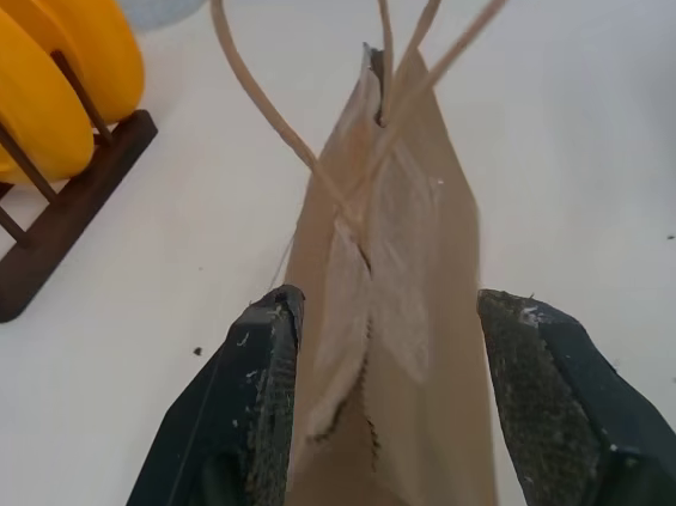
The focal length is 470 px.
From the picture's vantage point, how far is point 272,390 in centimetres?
7.0

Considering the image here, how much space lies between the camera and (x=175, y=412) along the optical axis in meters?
0.07

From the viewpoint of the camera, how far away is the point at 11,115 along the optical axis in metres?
0.28

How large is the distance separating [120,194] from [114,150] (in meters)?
0.04

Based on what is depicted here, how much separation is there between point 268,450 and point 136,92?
1.210ft

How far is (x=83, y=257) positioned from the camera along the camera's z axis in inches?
13.30

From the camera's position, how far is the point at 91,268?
0.33m

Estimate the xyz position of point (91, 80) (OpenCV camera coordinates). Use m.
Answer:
(-0.176, -0.124, 0.344)

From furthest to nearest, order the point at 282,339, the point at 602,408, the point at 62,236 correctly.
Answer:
the point at 62,236, the point at 282,339, the point at 602,408

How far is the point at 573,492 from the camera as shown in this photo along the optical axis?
6.2cm

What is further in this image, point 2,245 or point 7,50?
point 2,245

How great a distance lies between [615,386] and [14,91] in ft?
1.05

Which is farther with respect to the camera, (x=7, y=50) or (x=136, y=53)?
(x=136, y=53)

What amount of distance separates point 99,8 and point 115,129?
0.338 ft

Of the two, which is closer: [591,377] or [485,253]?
[591,377]

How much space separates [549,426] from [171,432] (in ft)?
0.18

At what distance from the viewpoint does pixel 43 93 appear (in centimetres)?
27.8

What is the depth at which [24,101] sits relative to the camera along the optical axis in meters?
0.28

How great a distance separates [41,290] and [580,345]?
13.78 inches

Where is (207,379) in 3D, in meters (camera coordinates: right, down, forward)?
(-0.019, 0.019, 0.069)

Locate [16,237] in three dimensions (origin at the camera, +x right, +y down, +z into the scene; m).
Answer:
(-0.206, -0.010, 0.305)

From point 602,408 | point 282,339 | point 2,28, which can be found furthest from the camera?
point 2,28

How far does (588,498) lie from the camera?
0.06 meters
